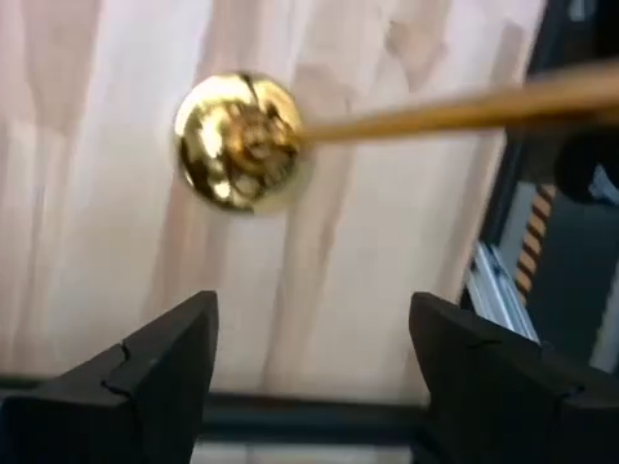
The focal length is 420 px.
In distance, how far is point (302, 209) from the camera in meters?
0.224

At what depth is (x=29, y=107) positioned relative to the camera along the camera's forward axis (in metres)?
0.168

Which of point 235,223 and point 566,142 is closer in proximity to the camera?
point 235,223

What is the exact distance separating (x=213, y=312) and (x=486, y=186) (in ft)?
0.733

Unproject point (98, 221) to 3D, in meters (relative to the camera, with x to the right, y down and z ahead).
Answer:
(-0.097, -0.005, 0.185)

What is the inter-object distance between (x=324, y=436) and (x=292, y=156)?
0.158m

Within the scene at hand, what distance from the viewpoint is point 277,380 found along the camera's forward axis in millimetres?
235

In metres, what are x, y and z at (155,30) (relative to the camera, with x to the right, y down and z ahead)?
(-0.069, -0.091, 0.183)

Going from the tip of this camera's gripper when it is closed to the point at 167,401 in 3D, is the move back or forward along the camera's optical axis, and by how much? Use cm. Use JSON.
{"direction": "back", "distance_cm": 4.0}

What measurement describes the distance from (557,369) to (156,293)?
0.576 ft

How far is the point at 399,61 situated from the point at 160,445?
0.222 metres

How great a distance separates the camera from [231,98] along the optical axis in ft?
0.647

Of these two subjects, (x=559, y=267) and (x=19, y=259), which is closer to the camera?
(x=19, y=259)

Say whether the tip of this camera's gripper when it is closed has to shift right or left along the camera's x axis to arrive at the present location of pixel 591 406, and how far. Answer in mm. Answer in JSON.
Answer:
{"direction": "right", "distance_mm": 35}

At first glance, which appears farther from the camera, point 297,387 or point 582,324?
point 582,324

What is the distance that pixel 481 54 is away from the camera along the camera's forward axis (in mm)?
252

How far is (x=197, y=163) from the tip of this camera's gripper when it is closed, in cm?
11.4

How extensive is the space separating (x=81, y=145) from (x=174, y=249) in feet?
0.207

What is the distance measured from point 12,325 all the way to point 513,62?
307 mm

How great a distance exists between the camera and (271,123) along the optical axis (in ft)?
0.671

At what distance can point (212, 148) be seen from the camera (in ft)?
0.638

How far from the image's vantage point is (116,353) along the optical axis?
0.224 feet

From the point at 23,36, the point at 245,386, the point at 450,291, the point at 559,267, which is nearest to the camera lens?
the point at 23,36

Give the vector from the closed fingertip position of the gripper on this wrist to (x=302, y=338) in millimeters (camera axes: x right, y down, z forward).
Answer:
(-6, 40, 127)

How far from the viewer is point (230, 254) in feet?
0.698

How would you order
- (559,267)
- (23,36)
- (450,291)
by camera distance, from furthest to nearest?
(559,267) → (450,291) → (23,36)

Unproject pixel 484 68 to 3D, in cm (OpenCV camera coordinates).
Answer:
(10.2, -9.6, 25.4)
